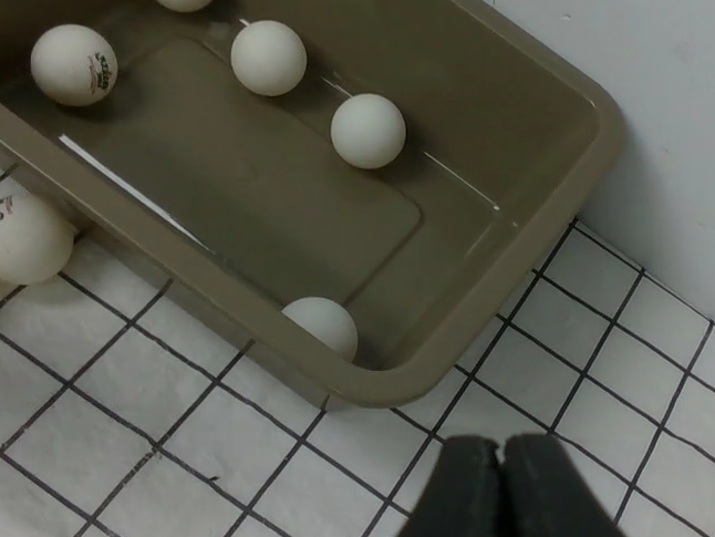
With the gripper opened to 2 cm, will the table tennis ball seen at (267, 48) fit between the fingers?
no
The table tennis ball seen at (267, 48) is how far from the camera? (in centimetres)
Estimated at 53.6 cm.
